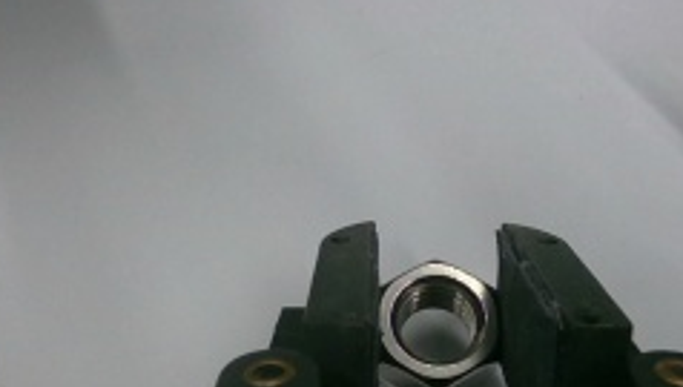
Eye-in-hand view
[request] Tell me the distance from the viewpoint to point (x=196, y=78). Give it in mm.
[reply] Somewhere near 172 millimeters.
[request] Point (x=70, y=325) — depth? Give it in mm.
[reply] Point (x=70, y=325) sits about 135 millimeters away.
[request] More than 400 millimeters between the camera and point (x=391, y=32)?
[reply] Nope.
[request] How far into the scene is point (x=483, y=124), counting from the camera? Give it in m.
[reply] Its depth is about 0.148 meters.
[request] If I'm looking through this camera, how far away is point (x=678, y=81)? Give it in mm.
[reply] I'd say 146 millimeters.
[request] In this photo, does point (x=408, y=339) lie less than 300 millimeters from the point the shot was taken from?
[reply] Yep.
